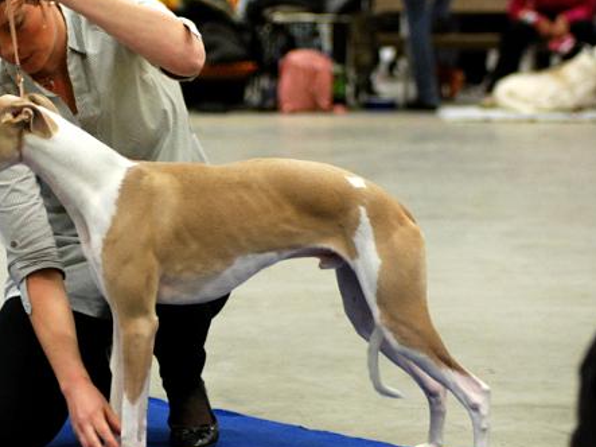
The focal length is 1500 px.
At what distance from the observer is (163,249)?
2.93m

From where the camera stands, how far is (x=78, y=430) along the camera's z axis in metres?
2.97

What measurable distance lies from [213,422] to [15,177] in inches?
29.5

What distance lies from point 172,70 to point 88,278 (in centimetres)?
55

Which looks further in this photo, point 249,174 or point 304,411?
point 304,411

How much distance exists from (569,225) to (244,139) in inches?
127

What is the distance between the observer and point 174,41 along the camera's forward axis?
9.96ft

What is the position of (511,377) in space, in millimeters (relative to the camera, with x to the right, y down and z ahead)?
(582, 420, 4123)

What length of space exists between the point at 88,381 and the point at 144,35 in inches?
27.8

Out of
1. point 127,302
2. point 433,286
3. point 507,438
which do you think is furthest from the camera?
point 433,286

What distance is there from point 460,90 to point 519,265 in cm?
843

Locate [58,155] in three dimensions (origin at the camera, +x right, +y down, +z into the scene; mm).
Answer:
(-466, -132, 2888)

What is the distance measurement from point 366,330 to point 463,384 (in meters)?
0.29

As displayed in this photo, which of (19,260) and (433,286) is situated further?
(433,286)

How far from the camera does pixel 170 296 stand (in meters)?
3.01

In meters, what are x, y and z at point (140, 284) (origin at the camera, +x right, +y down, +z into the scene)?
(-0.31, 0.12, 2.89)

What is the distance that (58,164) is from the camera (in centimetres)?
289

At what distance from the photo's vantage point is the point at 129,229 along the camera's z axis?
289 centimetres

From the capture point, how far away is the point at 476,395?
3118 mm

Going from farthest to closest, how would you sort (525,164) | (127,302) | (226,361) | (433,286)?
(525,164) → (433,286) → (226,361) → (127,302)

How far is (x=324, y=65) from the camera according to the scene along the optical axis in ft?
38.0

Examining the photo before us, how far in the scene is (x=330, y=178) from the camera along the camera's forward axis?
301 centimetres

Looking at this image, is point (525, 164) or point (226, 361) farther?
point (525, 164)
